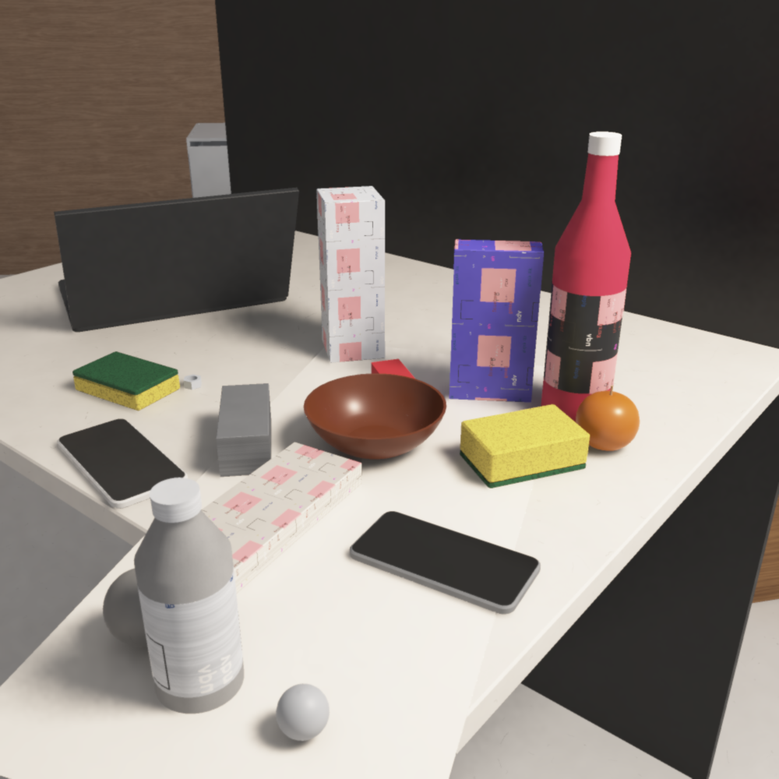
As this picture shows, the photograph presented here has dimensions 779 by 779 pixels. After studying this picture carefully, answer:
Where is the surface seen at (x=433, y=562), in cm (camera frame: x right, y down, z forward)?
(3.6, 14.2, 68.6)

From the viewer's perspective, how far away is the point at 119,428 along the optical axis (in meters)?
0.888

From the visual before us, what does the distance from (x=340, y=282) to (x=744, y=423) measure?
0.493 meters

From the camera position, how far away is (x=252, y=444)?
0.806 m

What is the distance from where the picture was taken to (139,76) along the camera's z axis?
3.550 m

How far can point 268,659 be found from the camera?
23.64 inches

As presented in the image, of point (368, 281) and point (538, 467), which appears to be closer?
point (538, 467)

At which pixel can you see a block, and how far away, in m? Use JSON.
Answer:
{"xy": [244, 429], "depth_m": 0.812}

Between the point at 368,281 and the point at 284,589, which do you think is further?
the point at 368,281

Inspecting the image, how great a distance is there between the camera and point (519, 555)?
0.694 metres

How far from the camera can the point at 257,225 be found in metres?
1.133

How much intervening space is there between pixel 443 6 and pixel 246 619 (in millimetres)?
971

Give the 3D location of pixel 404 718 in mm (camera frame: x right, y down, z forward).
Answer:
(10, 217, 553)

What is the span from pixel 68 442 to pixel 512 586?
48.4cm

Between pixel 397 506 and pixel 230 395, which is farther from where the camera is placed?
pixel 230 395

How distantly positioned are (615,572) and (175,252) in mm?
705

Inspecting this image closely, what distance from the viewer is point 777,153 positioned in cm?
101.8

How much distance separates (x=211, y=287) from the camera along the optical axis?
1.184 metres
